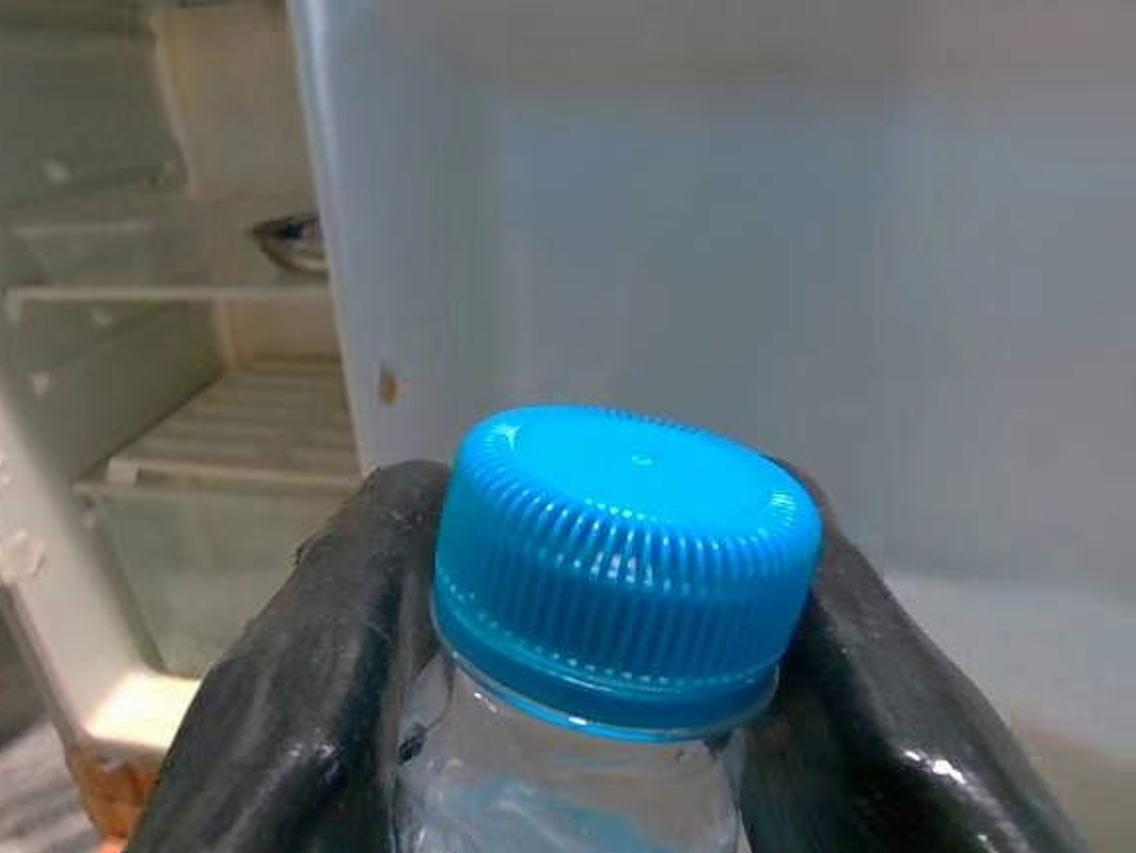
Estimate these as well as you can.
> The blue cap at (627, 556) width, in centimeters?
3.1 cm
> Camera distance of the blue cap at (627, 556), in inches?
2.3 in
